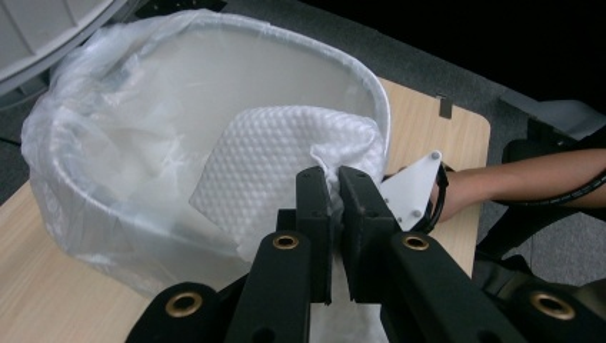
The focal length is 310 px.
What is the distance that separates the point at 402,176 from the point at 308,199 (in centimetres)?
21.9

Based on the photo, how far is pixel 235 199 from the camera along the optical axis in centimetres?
15.4

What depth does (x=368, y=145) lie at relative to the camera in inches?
5.43

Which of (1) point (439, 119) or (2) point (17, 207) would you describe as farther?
(1) point (439, 119)

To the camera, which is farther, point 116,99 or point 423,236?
point 116,99

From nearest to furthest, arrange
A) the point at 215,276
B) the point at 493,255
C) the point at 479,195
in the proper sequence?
the point at 215,276, the point at 479,195, the point at 493,255

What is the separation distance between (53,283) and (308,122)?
395 mm

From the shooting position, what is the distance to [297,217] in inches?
3.16

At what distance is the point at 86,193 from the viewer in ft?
0.551

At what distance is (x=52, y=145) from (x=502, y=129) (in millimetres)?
1563

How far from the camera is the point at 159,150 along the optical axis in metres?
0.287

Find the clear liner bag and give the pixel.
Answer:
(92, 143)

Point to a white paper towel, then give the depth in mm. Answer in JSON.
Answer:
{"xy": [272, 172], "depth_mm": 149}

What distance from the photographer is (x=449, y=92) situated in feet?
4.644

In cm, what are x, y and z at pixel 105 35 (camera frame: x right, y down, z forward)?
(-13.1, -9.1, 20.4)

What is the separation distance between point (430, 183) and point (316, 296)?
0.746 ft

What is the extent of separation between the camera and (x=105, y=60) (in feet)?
0.663

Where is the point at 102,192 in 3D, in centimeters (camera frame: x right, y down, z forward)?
(-11.2, 1.1, 17.2)

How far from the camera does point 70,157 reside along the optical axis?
17.7cm
